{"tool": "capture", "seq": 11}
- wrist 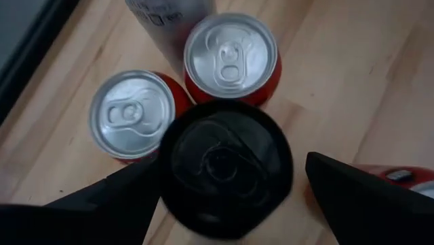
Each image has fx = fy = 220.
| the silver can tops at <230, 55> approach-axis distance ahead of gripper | 1.3 inches |
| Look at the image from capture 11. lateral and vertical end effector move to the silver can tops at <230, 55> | 0.1 inches to the left, 1.9 inches up |
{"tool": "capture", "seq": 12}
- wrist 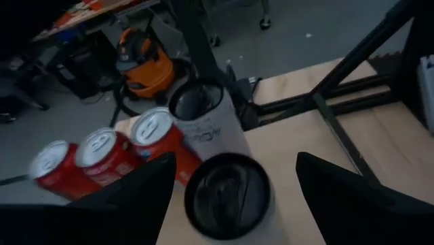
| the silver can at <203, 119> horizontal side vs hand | left |
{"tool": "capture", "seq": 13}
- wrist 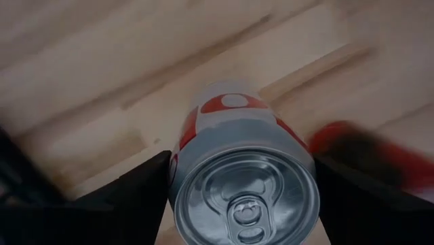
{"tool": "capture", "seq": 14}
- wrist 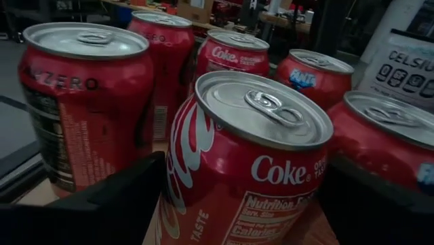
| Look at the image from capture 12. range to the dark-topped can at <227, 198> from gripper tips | 1.6 inches |
